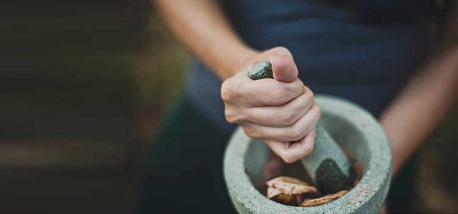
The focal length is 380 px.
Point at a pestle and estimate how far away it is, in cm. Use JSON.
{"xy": [322, 153], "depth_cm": 35.4}
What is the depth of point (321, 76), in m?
0.49
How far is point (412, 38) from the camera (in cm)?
46.9
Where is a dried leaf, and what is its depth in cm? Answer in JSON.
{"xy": [288, 190], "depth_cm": 33.1}
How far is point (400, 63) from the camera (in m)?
0.48
